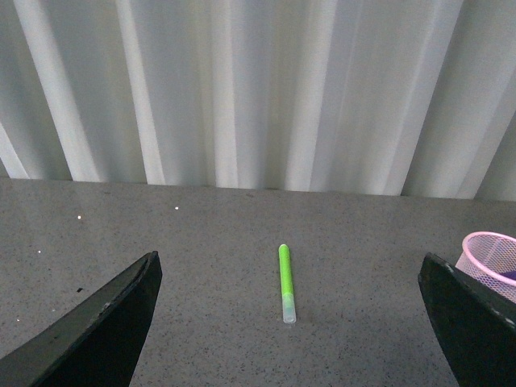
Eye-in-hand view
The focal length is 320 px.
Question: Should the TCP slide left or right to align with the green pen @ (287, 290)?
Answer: I'd say right.

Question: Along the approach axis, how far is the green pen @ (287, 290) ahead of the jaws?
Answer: 23.1 cm along the approach axis.

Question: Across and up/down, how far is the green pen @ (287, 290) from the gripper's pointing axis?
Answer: It's 3.1 cm to the right and 25.1 cm down in the gripper's frame.

